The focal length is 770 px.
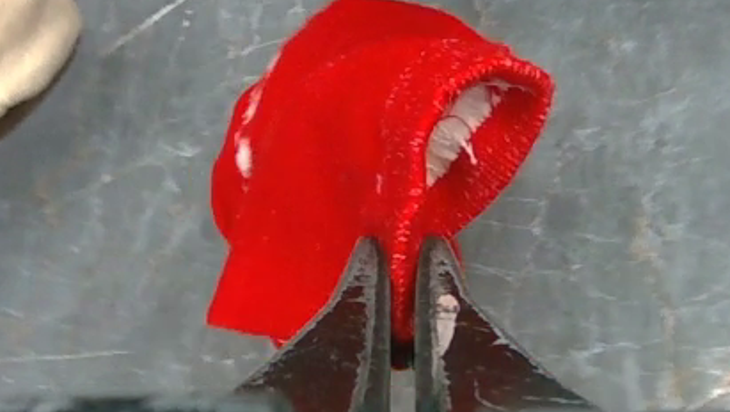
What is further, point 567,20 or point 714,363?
point 567,20

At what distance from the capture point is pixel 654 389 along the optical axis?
0.259 meters

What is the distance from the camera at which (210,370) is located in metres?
0.320

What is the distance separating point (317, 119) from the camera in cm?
15.8

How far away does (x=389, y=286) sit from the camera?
120 millimetres

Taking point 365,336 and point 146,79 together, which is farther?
point 146,79

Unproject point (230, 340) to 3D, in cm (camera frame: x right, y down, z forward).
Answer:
(-5.4, 5.4, 32.1)

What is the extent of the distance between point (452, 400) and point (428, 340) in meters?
0.020

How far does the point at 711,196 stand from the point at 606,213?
0.039m

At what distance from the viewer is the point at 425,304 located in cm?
10.8

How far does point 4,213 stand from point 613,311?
0.293 m

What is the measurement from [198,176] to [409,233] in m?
0.242

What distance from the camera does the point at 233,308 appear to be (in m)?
0.181

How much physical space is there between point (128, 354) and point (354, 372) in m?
0.272

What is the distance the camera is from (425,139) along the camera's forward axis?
13.0 centimetres

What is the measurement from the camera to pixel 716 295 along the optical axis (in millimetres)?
263

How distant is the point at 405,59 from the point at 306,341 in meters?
0.066

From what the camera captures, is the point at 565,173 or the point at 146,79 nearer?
the point at 565,173

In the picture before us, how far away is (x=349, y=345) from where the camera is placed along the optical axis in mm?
93

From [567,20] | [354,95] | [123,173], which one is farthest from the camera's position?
[123,173]

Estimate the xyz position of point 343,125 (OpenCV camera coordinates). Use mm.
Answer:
(-4, -16, 152)

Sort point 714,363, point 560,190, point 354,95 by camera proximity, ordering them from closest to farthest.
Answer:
point 354,95
point 714,363
point 560,190

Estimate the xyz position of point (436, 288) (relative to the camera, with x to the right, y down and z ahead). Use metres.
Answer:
(0.011, 0.012, 0.113)
